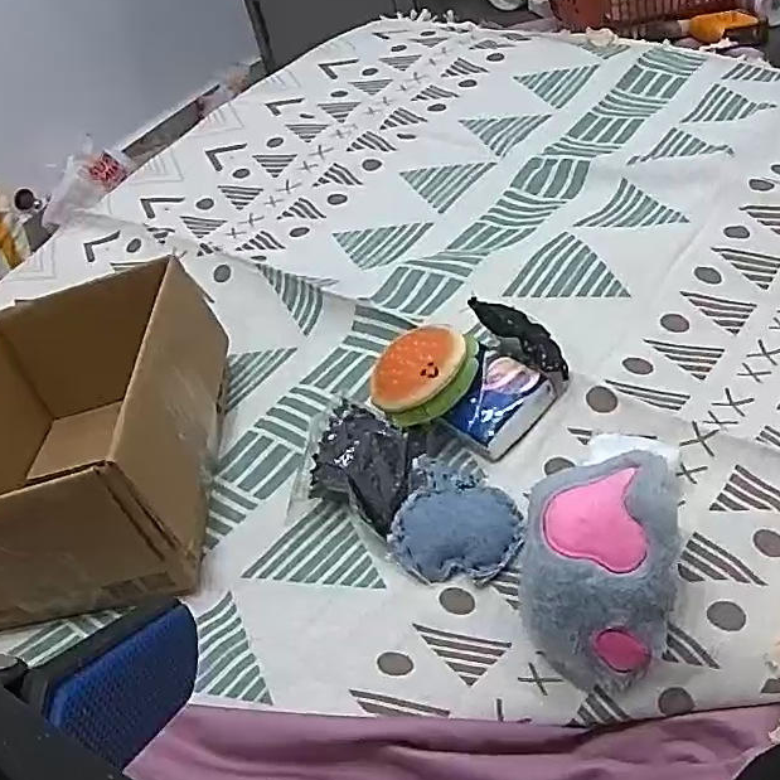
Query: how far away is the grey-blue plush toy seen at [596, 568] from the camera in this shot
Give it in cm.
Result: 36.6 cm.
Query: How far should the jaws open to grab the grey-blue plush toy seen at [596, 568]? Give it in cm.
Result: My estimate is 6.3 cm.
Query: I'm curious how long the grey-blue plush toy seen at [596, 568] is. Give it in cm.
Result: I make the grey-blue plush toy seen at [596, 568] about 9.5 cm.
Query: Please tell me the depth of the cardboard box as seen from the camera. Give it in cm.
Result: 41.3 cm from the camera.
